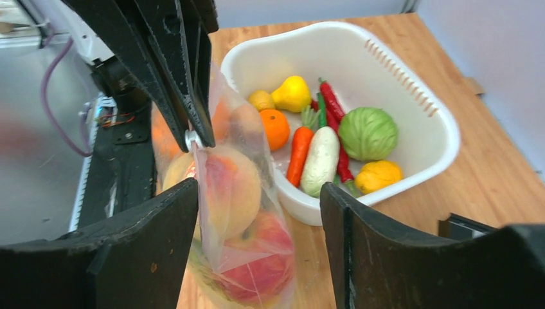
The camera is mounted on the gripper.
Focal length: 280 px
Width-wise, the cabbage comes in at 9.8 cm.
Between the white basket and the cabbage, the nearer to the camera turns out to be the cabbage.
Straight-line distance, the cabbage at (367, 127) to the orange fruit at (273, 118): 16.0 cm.
